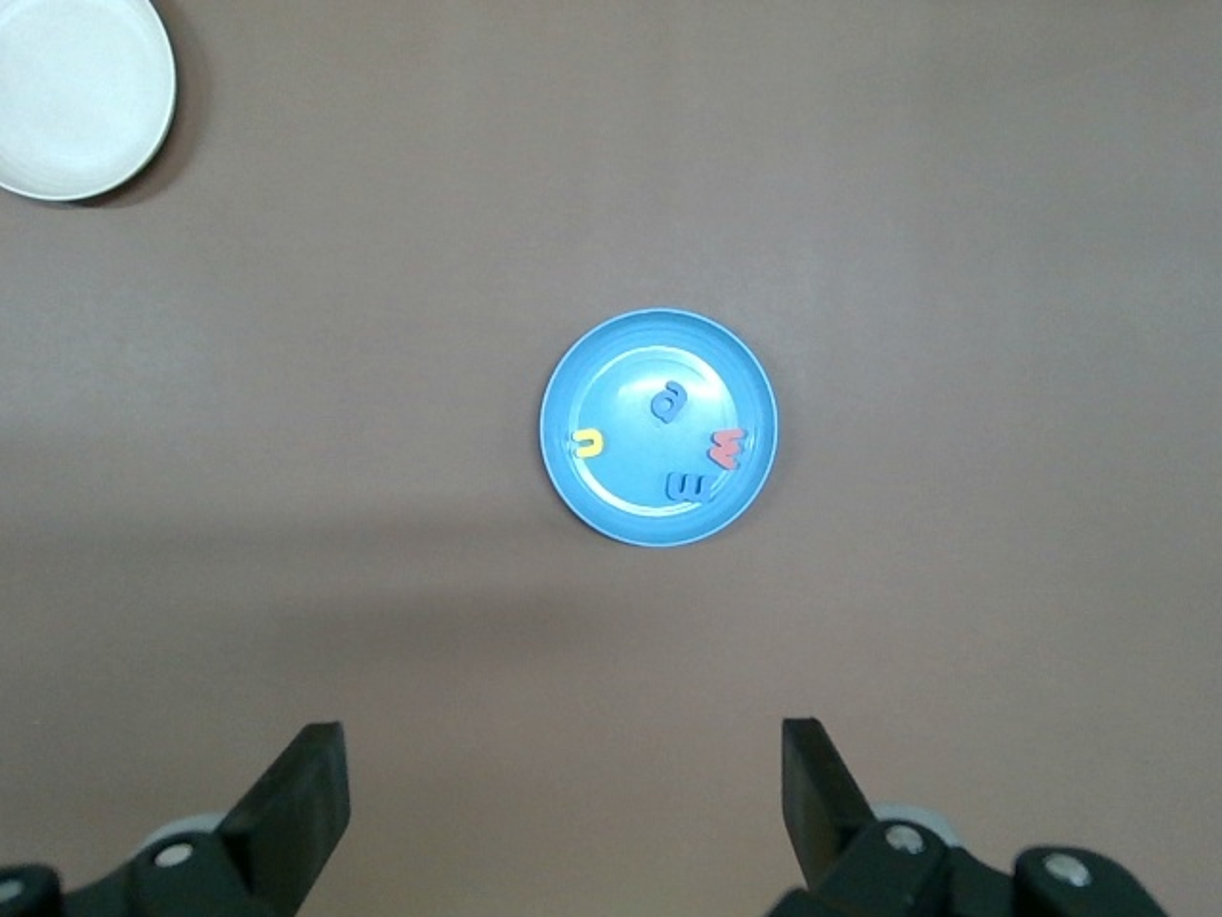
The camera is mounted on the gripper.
1. Edge to edge, how wide is the blue plate?
Options: 32 centimeters | 20 centimeters | 12 centimeters
20 centimeters
2. please estimate depth for the blue plate
Options: 19 centimeters | 63 centimeters | 34 centimeters | 10 centimeters
63 centimeters
